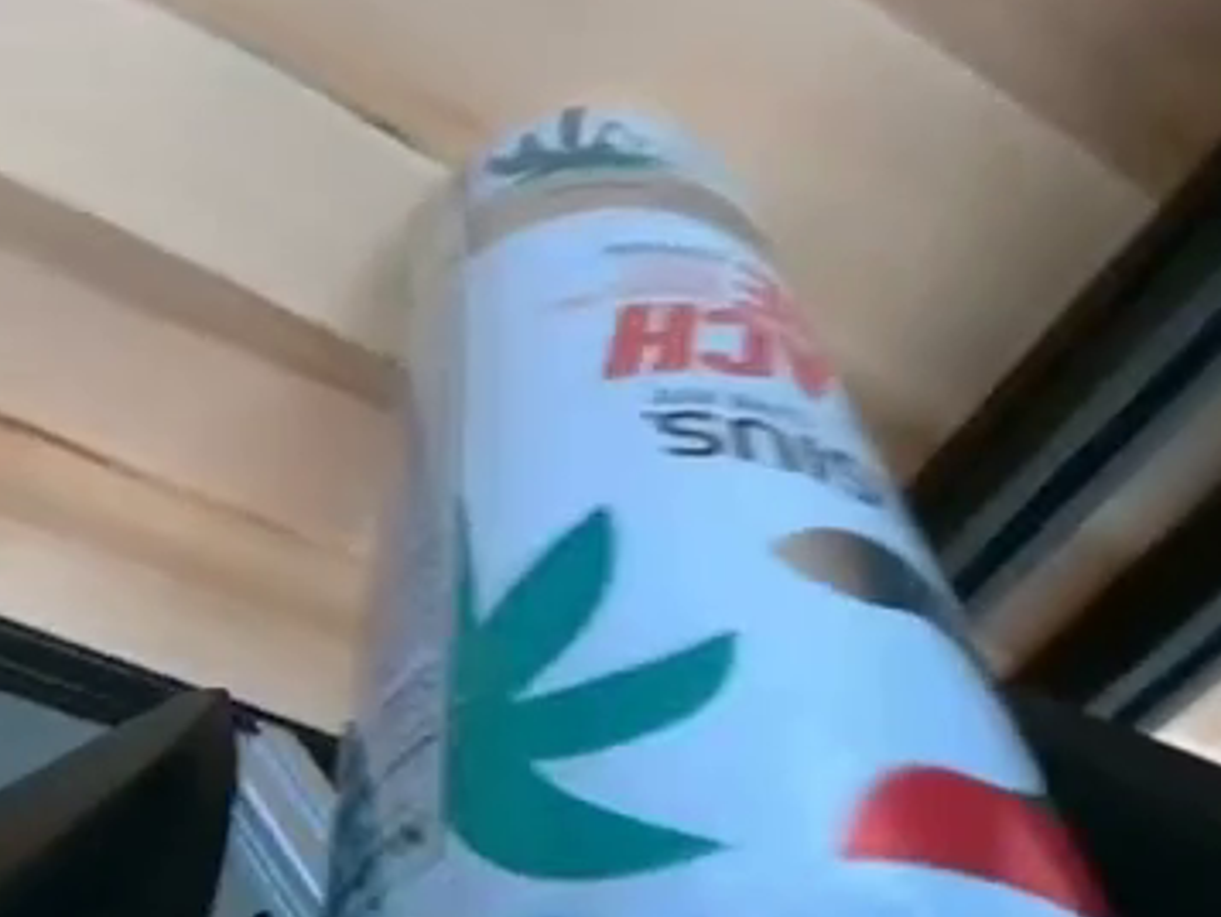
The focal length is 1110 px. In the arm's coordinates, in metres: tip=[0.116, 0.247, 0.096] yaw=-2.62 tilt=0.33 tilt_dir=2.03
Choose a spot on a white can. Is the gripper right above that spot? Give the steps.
White can: pixel (682, 713)
Where the gripper would land: (586, 247)
Offset right in the picture ≈ 0.002 m
Offset up in the picture ≈ 0.025 m (measured parallel to the ground, though from here the point appears below the landing spot)
Picture right, in the arm's axes = (cos(yaw), sin(yaw)) = (cos(-2.62), sin(-2.62)) = (-0.867, -0.498)
Picture up, in the arm's axes = (-sin(yaw), cos(yaw)) = (0.498, -0.867)
Move = offset right × picture right + offset up × picture up = 0.002 × (-0.867, -0.498) + 0.025 × (0.498, -0.867) = (0.011, -0.023) m
Goal = tip + move = (0.116, 0.247) + (0.011, -0.023) = (0.127, 0.224) m
Length of the move = √(0.011² + (-0.023)²) = 0.025 m
Lined up (within 0.02 m)? 0.025 ≥ 0.02, so no
